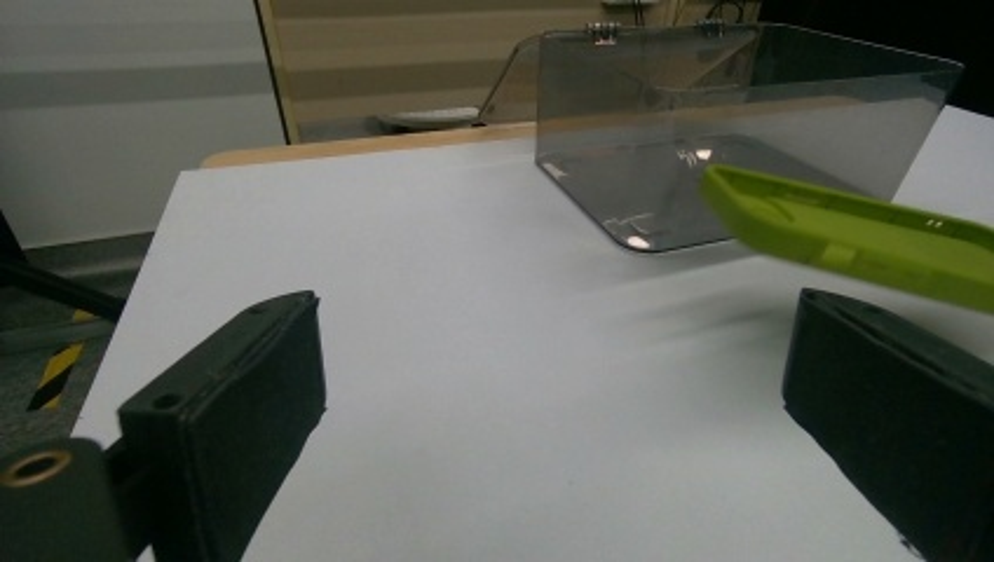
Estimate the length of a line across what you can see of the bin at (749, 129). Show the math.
Actual span: about 25.7 cm
Edges: (538, 136), (924, 136)
Span in pixels = 924 - 538 = 386 px
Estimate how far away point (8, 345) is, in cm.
110.0
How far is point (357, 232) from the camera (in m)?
0.325
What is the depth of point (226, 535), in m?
0.064
